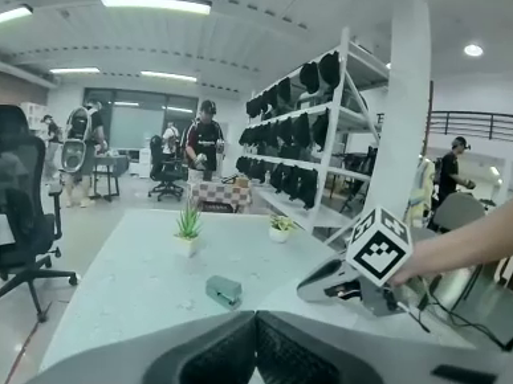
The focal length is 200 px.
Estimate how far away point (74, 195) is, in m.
2.470
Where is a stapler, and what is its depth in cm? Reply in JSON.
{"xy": [224, 290], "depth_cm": 30.8}
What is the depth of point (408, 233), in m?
0.243
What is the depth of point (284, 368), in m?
0.074
